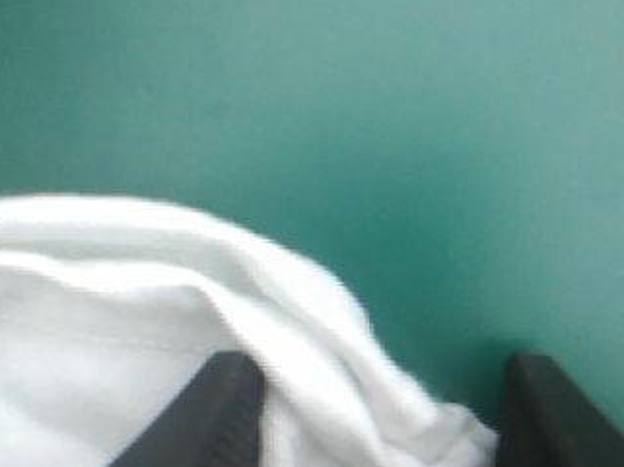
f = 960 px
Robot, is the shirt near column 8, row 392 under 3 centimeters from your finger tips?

No

